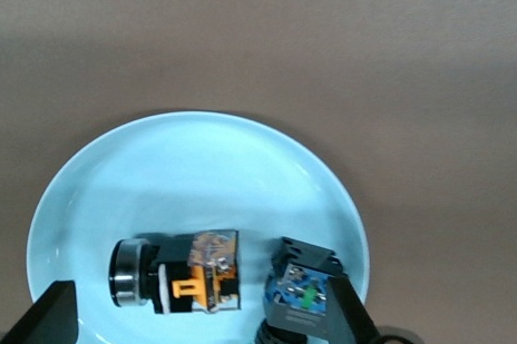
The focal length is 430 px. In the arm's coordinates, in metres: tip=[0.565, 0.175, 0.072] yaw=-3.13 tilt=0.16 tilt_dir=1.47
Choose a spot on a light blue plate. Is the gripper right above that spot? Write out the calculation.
Light blue plate: at (191, 170)
Going straight down, the gripper lands at: (214, 200)
Error right in the picture ≈ -0.013 m
Error up in the picture ≈ 0.018 m
Picture right, in the arm's axes = (cos(yaw), sin(yaw)) = (cos(-3.13), sin(-3.13)) = (-1.000, -0.012)
Picture up, in the arm's axes = (-sin(yaw), cos(yaw)) = (0.012, -1.000)
Move = error right × picture right + error up × picture up = -0.013 × (-1.000, -0.012) + 0.018 × (0.012, -1.000) = (0.013, -0.018) m
Target = tip + move = (0.565, 0.175) + (0.013, -0.018) = (0.578, 0.157) m
Distance to move = √(0.013² + (-0.018)²) = 0.022 m
Lined up (within 0.02 m)? 0.022 ≥ 0.02, so no
